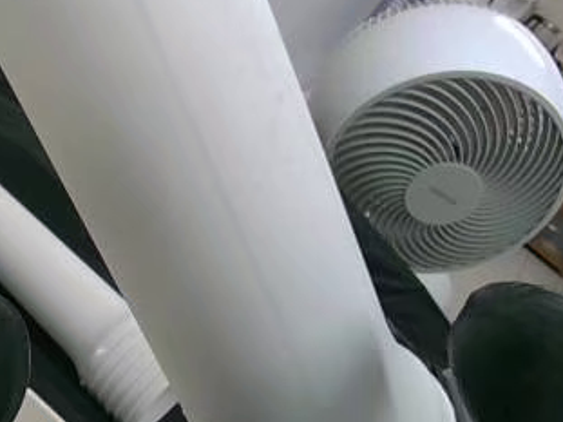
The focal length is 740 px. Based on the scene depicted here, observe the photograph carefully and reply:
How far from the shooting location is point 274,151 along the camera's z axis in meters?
0.096

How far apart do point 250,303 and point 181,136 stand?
0.024m

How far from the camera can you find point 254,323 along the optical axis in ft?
0.322

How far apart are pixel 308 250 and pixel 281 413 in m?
0.023

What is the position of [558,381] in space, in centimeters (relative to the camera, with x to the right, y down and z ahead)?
(2.9, 1.8, 8.2)

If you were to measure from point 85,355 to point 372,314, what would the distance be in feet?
1.096

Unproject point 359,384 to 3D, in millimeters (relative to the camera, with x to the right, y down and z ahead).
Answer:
(11, 25, 106)

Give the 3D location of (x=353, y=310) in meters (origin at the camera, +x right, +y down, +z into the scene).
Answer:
(0.010, 0.014, 0.106)

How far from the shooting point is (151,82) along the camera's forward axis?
0.087 m

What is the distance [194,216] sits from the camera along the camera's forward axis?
0.093 meters

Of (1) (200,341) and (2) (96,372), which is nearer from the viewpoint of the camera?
(1) (200,341)

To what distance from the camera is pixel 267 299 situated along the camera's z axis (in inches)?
3.84

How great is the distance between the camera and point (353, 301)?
106mm

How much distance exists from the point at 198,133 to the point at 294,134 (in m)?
0.014

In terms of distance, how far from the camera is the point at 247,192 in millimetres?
94

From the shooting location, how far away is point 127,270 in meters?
0.099

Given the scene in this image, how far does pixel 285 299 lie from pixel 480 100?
66.3 centimetres

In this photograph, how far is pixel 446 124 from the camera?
75.0 cm

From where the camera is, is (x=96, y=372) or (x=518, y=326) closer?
(x=518, y=326)
